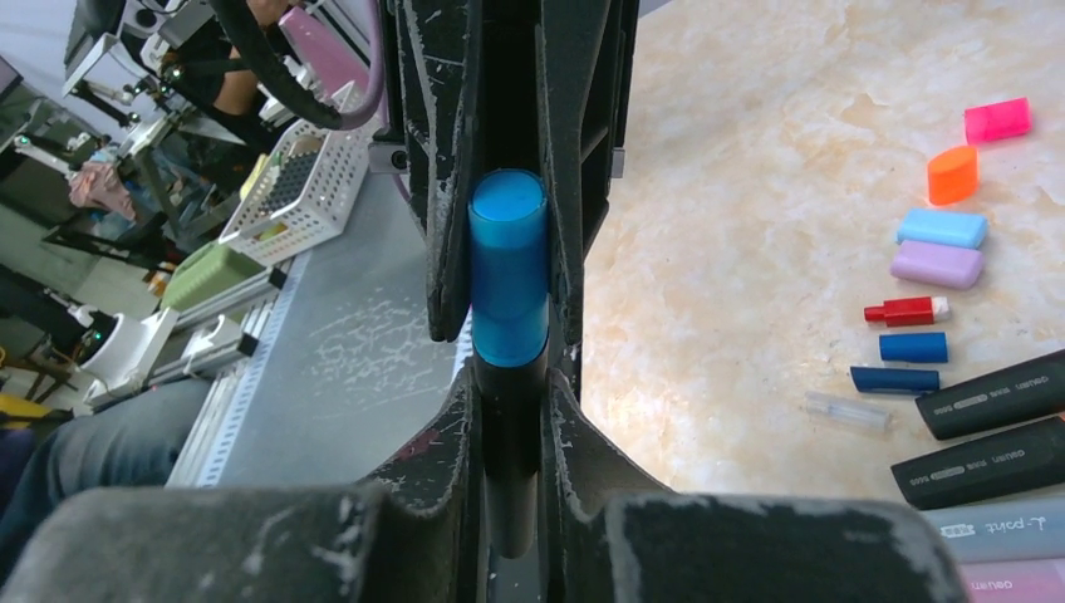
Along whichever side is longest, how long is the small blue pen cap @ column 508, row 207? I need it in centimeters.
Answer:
3.9
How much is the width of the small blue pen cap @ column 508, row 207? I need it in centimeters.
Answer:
1.4
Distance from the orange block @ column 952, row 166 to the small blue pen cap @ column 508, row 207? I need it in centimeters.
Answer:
34.6
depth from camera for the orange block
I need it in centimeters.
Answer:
32.1
